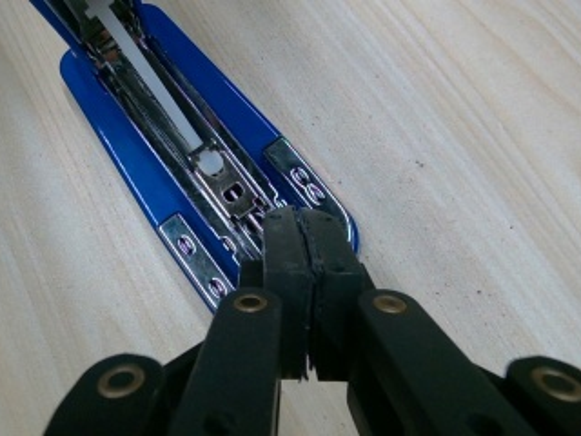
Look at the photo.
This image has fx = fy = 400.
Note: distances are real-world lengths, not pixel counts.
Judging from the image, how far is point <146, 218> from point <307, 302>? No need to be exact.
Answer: 96 millimetres.
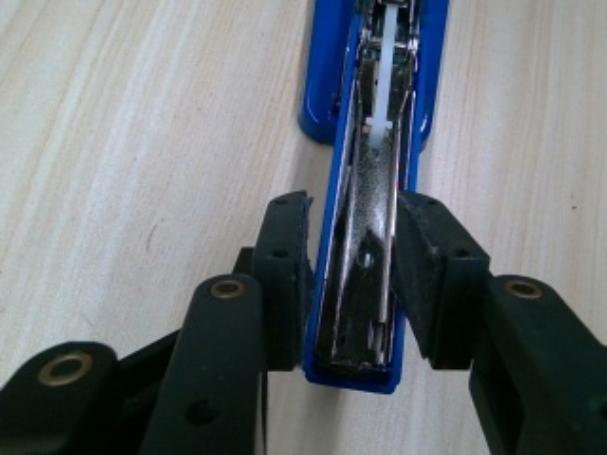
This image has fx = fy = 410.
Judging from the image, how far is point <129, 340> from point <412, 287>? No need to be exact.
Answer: 93 millimetres.
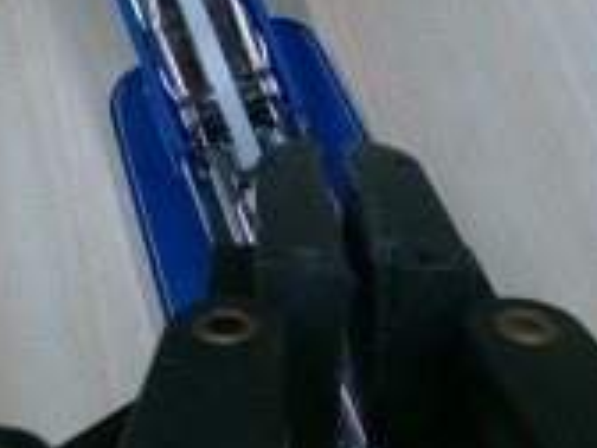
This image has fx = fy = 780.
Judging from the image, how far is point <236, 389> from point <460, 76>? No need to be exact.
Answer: 125 millimetres.
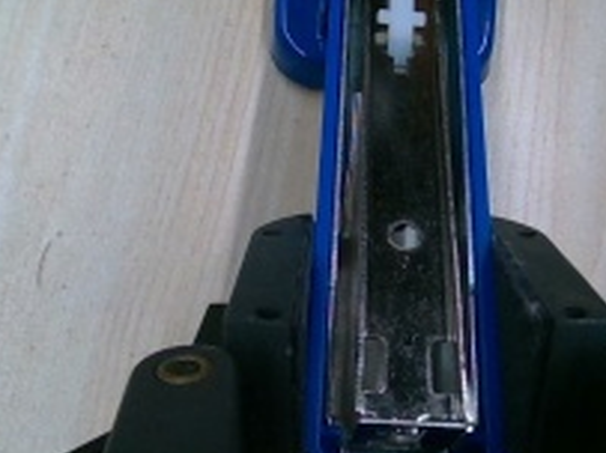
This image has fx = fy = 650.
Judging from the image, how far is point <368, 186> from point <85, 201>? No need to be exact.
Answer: 72 millimetres.
